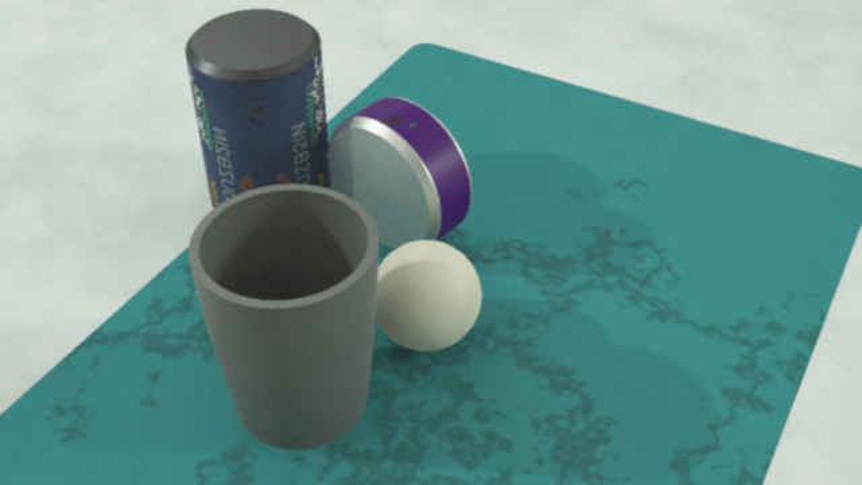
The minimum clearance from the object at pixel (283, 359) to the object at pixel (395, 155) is 2.8 inches.
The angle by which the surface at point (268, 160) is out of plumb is 0 degrees.
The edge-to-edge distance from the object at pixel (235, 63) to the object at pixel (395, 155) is 0.2 inches.
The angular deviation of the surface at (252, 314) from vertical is 2 degrees.
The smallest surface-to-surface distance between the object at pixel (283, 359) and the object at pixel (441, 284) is 0.4 inches.
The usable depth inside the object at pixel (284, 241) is 3.8 inches.
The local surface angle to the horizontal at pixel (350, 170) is 90 degrees.
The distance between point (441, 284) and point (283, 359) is 3.8 inches.
